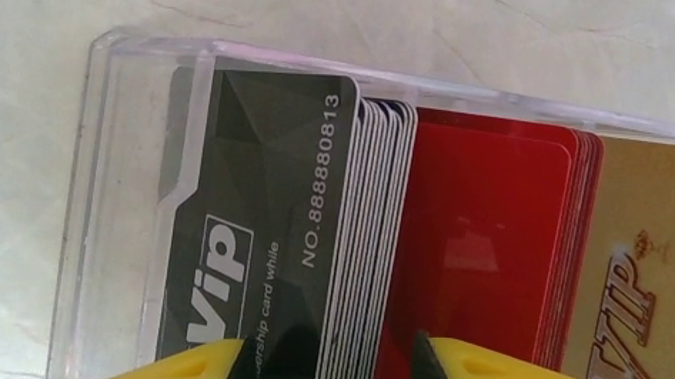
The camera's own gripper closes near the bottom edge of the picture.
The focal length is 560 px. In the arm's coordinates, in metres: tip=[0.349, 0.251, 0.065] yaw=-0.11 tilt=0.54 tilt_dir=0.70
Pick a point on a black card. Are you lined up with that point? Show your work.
Black card: pixel (257, 225)
Spot straight below the gripper: (334, 368)
Error right in the image ≈ -0.010 m
Error up in the image ≈ 0.024 m
Image right, in the arm's axes = (cos(yaw), sin(yaw)) = (cos(-0.11), sin(-0.11)) = (0.994, -0.110)
Image up, in the arm's axes = (-sin(yaw), cos(yaw)) = (0.110, 0.994)
Move = error right × image right + error up × image up = -0.010 × (0.994, -0.110) + 0.024 × (0.110, 0.994) = (-0.007, 0.025) m
Target = tip + move = (0.349, 0.251) + (-0.007, 0.025) = (0.342, 0.276) m
Length of the move = √((-0.007)² + 0.025²) = 0.026 m
Lined up (within 0.02 m)? 0.026 ≥ 0.02, so no
